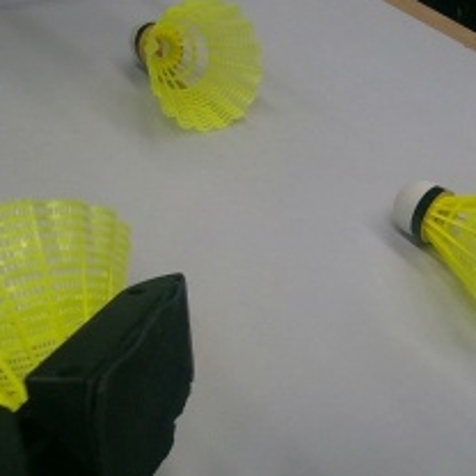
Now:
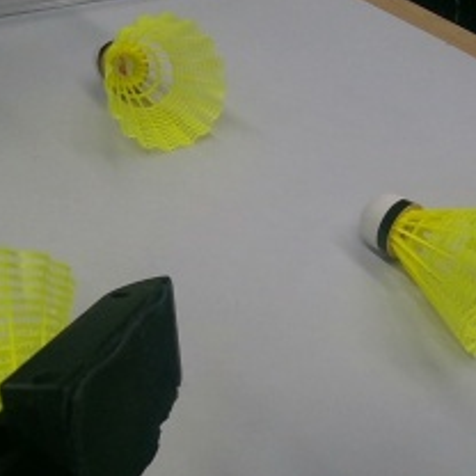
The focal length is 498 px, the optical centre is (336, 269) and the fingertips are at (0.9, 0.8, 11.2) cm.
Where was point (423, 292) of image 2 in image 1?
[456, 275]
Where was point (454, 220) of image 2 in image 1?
out of view
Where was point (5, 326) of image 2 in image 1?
[79, 276]
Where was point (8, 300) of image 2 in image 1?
[81, 252]
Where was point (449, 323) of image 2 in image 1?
out of view
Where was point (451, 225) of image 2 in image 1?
out of view
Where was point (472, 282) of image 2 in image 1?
out of view
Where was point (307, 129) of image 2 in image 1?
[337, 118]
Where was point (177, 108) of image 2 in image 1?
[211, 91]
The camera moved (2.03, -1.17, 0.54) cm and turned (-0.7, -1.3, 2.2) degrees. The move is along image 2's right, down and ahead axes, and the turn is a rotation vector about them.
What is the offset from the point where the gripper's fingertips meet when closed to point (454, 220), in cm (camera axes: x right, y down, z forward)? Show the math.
Same point in image 1: out of view, so can't triangulate
Depth ≈ 19.9 cm
Right of the camera = (x − centre x) × depth / focal length = (454 − 336) × 19.9 / 498 = 4.7 cm
Down from the camera = (y − centre y) × depth / focal length = (220 − 269) × 19.9 / 498 = -2.0 cm
Offset = (right, down, depth) − fingertips = (4.7, -2.0, 19.9) − (0.9, 0.8, 11.2) = (3.8, -2.8, 8.7) cm
Would closing now pinch that exact spot? no
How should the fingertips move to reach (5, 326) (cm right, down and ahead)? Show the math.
Same point in image 1: (79, 276)
Lens distortion: small
With the camera's turn undone = (79, 276) rotated by (0.7, 1.3, -2.2) degrees = (94, 279)
Disparity in x = 94 − 5 = 89 px
Pixels from centre = 94 − 336 = -242 px
Depth = (focal length × move right − pixels from centre × move ahead) / disparity = (498 × 2.03 − (-242) × 0.54) / 89 = (1010.94 − (-130.68)) / 89 = 1141.62 / 89 = 12.8 cm
Right of the camera = (x − centre x) × depth / focal length = (5 − 336) × 12.8 / 498 = -8.5 cm
Down from the camera = (y − centre y) × depth / focal length = (326 − 269) × 12.8 / 498 = 1.5 cm
Offset = (right, down, depth) − fingertips = (-8.5, 1.5, 12.8) − (0.9, 0.8, 11.2) = (-9.4, 0.7, 1.6) cm
Would closing now pinch that exact spot? no
